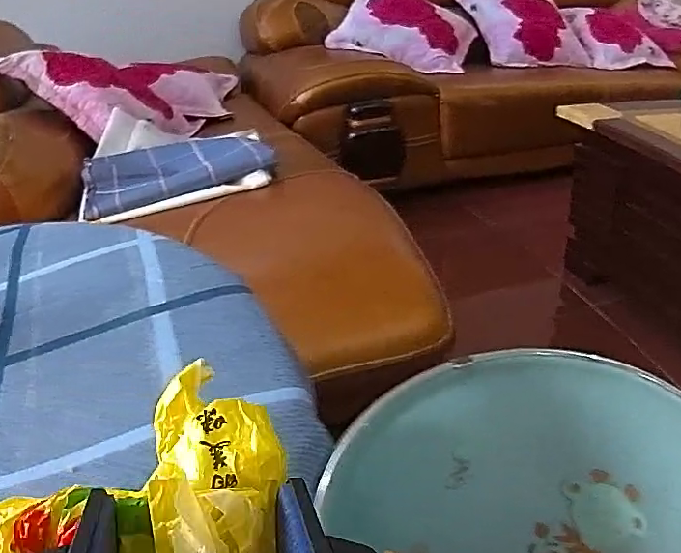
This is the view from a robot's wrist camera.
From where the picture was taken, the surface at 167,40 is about 2.355 m away.
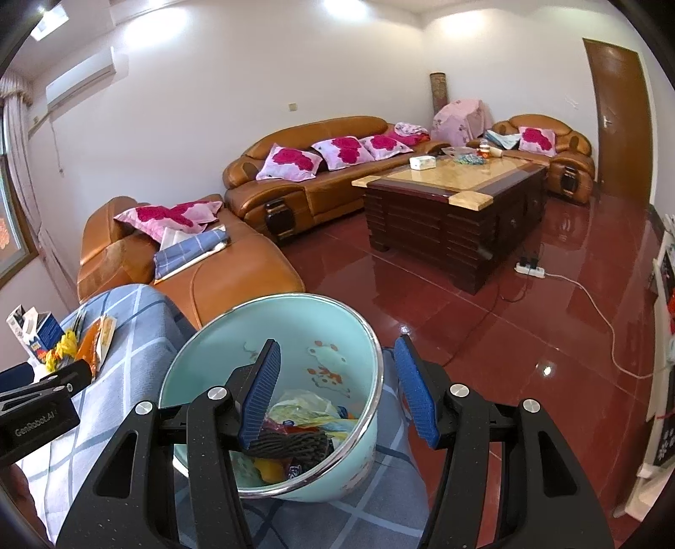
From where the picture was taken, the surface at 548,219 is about 1.470 m away.
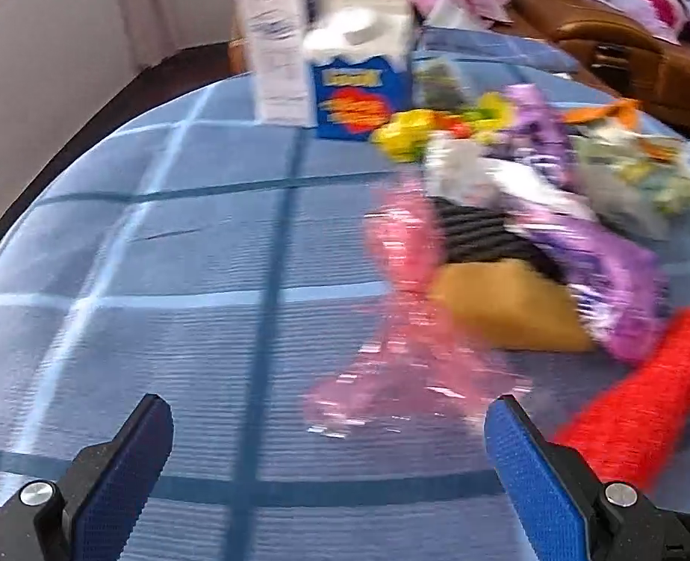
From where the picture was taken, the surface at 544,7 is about 1.548 m away.
